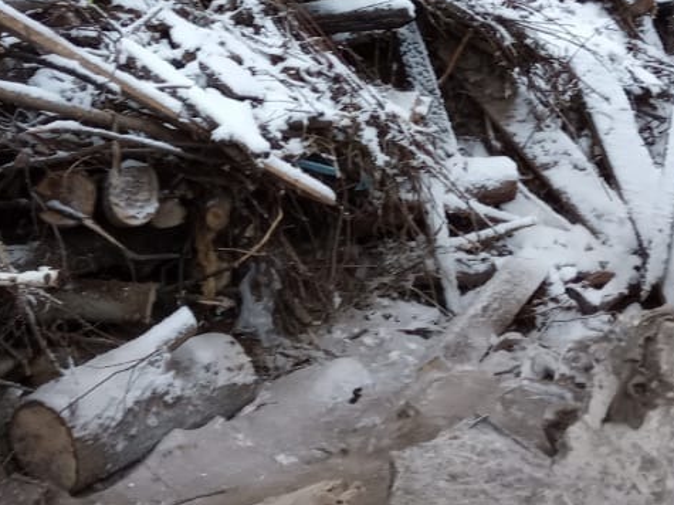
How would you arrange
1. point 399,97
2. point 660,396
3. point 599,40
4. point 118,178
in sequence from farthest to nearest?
point 599,40, point 399,97, point 118,178, point 660,396

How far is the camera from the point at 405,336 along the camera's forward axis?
4.66 m

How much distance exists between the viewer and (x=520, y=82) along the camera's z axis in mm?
5799

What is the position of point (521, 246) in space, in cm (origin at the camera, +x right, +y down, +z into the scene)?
(81, -3, 526)

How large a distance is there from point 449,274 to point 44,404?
1.93 m

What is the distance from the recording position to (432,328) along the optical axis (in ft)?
15.6

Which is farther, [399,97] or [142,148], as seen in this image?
[399,97]

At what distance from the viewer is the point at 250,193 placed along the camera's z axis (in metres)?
4.26

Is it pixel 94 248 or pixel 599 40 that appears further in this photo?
pixel 599 40

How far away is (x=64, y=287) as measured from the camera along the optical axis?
13.0 feet

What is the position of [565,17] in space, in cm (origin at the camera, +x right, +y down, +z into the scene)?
(115, -118, 596)

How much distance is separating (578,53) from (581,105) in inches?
10.1

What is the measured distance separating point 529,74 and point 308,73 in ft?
5.60

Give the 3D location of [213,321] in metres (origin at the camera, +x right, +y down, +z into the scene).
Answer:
(-0.46, 0.26, 4.45)

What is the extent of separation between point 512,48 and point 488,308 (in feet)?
5.15

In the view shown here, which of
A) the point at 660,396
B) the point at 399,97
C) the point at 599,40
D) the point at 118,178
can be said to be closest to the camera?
the point at 660,396

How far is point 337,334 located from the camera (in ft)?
15.3

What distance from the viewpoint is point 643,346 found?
11.0 ft

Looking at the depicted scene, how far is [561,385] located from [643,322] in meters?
0.77

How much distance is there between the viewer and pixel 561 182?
5.65 meters

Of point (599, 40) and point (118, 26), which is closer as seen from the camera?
point (118, 26)

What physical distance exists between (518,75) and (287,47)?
1.67m

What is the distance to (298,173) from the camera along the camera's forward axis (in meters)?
3.94
